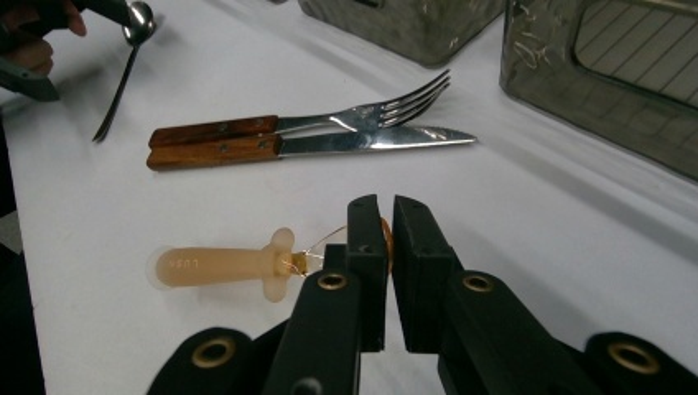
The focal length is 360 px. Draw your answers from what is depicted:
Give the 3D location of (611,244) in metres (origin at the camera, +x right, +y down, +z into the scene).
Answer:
(0.099, 0.017, 0.133)

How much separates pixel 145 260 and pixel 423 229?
0.178 meters

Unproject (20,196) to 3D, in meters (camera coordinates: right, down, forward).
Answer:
(-0.255, -0.002, 0.276)

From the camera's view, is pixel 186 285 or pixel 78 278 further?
pixel 78 278

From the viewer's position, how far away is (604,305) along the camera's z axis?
0.123 meters

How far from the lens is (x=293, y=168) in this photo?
202mm

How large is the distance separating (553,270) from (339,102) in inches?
5.78

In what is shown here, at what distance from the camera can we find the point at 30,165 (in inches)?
11.70

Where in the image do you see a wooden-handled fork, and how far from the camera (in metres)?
(362, 116), 0.202 metres

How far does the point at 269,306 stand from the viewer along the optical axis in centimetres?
16.3

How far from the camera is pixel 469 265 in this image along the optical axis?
14.5 cm

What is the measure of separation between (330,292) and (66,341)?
0.654 feet

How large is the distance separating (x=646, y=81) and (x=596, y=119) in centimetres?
2.6

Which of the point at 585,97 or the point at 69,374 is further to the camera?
the point at 69,374

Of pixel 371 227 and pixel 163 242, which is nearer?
pixel 371 227

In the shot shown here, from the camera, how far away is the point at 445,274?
74 millimetres

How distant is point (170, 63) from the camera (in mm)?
317

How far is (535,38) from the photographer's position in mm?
145
